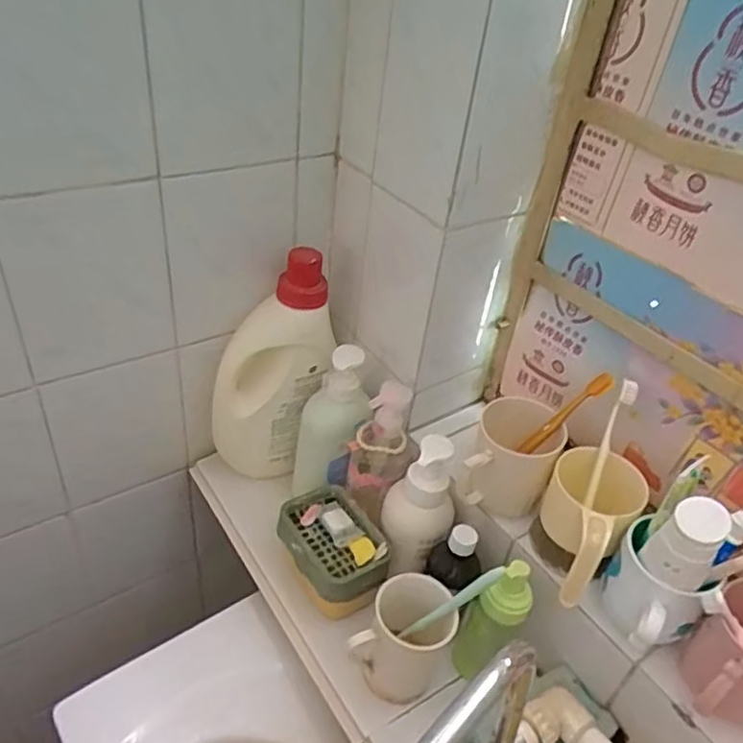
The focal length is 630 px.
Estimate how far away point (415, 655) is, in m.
0.572
